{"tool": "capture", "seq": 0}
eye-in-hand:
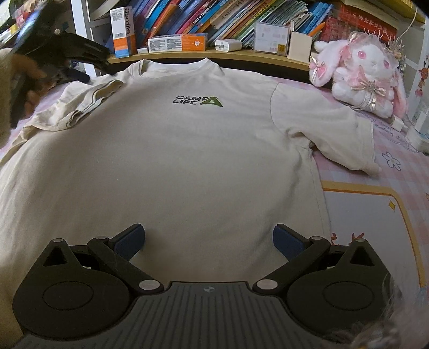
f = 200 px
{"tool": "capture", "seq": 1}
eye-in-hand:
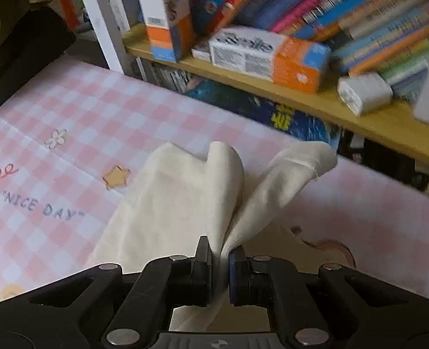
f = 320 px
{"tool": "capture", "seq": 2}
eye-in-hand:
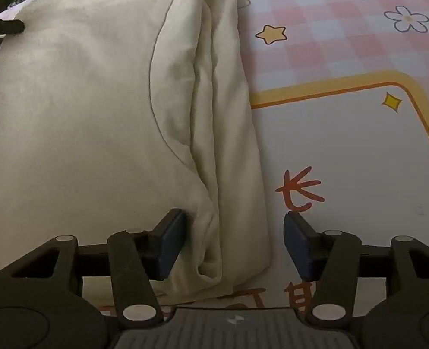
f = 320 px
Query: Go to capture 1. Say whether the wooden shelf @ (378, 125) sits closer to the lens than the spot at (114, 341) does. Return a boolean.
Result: False
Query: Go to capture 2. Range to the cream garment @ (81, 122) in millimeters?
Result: 205
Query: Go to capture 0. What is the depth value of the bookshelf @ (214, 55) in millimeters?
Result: 402
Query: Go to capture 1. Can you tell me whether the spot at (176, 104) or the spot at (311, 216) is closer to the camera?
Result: spot at (311, 216)
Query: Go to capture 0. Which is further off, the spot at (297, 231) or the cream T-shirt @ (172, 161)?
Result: cream T-shirt @ (172, 161)
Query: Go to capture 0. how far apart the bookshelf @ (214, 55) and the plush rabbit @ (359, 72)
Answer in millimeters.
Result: 322
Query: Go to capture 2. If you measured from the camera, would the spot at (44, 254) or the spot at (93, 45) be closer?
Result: spot at (44, 254)
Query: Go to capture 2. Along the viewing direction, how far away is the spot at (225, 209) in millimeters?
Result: 166
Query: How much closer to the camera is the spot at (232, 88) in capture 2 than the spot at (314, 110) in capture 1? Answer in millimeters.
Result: 140
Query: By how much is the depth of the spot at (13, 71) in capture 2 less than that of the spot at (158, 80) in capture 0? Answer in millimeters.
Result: 105
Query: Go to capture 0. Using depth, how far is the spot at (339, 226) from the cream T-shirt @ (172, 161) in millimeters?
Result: 175
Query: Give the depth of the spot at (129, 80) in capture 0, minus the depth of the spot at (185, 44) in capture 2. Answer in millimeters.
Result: 164
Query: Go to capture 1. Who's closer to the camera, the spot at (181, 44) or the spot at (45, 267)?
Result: spot at (45, 267)
